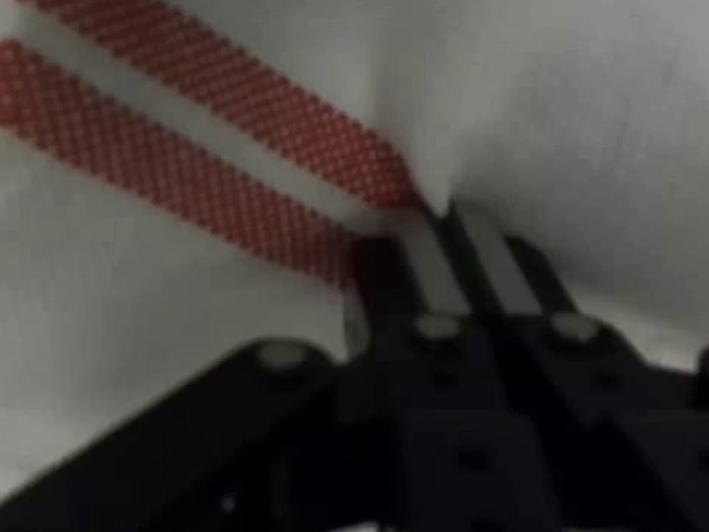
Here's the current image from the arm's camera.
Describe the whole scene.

A dark gripper reaches in from the bottom of the view and meets a pale piece of cloth that fills most of the background. The cloth has two red stripes running from the upper left toward the gripper's tips. The image is dim and rather blurry.

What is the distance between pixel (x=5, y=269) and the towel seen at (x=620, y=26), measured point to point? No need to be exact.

0.10 m.

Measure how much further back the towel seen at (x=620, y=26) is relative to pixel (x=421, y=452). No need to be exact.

0.05 m.

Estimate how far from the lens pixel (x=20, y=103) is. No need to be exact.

0.16 m.

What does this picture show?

It shows a close-up of a black gripper at a light-coloured cloth with red stripes.

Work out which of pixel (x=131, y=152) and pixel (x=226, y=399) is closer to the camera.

Pixel (x=226, y=399).

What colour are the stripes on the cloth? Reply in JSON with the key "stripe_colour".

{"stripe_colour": "red"}

